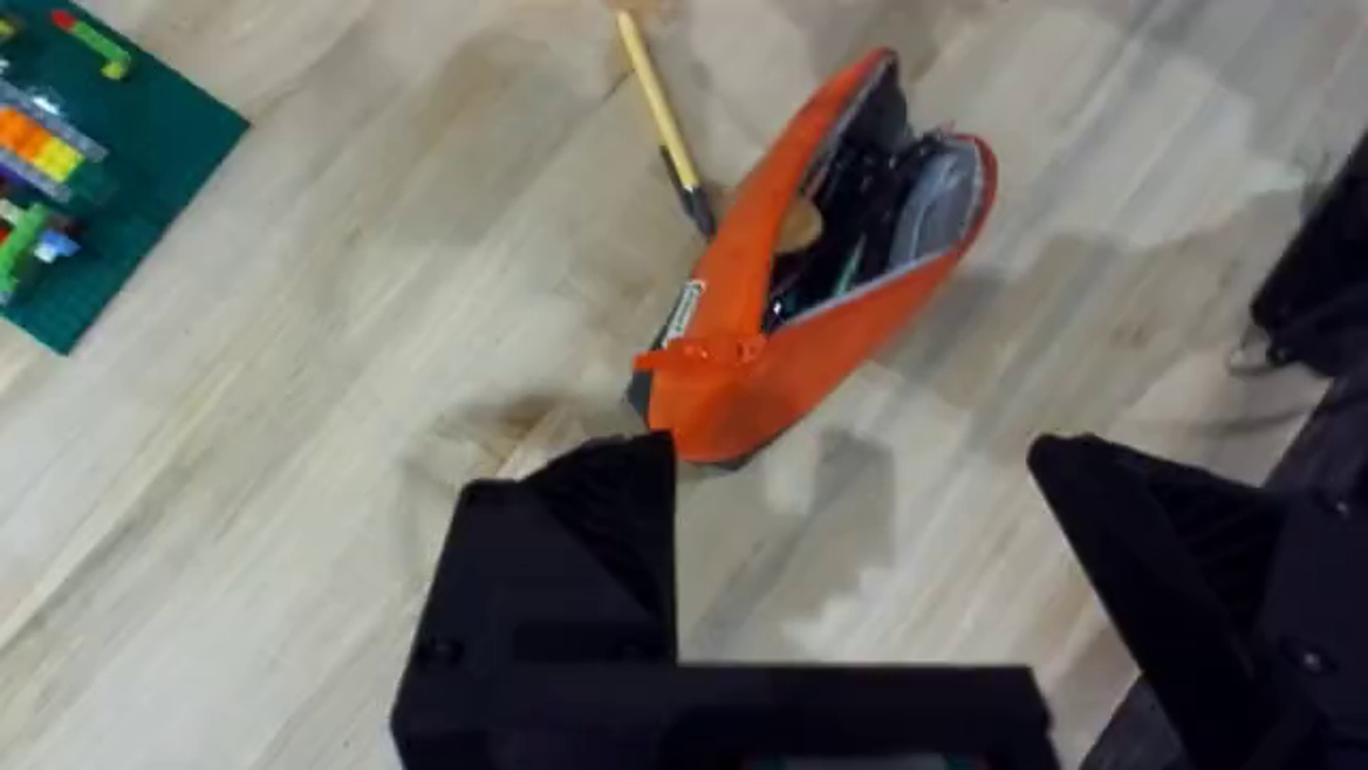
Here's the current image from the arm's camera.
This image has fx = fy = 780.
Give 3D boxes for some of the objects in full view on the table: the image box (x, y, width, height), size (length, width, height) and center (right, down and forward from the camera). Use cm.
- orange pencil case: [628, 49, 368, 417], [21.9, 10.1, 9.9], [6.3, -5.7, 40.6] cm

